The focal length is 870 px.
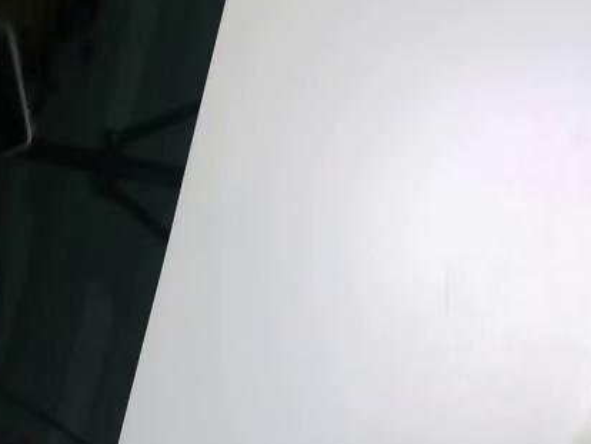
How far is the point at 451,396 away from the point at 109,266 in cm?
179.8

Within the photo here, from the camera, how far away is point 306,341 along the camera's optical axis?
49.9 cm

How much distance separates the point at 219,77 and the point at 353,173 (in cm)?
18.9

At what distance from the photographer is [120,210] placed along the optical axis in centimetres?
208.9

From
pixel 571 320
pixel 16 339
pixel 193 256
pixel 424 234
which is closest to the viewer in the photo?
pixel 571 320

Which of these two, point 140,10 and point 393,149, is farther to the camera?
point 140,10

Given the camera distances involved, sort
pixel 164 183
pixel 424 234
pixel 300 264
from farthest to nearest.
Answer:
pixel 164 183 > pixel 300 264 > pixel 424 234

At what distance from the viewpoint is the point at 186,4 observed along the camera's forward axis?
2052mm

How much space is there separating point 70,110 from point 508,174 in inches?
79.01

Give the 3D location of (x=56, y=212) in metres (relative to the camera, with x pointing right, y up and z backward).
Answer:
(-0.642, 0.027, -2.398)

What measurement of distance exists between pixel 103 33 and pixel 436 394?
192.5 cm

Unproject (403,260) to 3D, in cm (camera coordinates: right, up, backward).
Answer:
(5.4, -1.9, -43.6)

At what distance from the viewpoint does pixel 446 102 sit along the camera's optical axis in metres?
0.42

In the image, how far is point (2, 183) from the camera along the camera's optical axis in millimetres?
2749

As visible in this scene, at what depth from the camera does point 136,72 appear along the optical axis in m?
2.16

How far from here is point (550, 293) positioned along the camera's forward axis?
1.165 ft

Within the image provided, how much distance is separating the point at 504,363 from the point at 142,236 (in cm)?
168.8

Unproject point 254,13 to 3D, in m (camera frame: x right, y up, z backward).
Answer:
(-0.027, 0.141, -0.594)

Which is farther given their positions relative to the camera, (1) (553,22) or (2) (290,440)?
(2) (290,440)

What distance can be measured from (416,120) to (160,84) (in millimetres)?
1759

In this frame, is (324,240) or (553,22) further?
(324,240)

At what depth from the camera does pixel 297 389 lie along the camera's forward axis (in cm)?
50.1

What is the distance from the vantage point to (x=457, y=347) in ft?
1.30
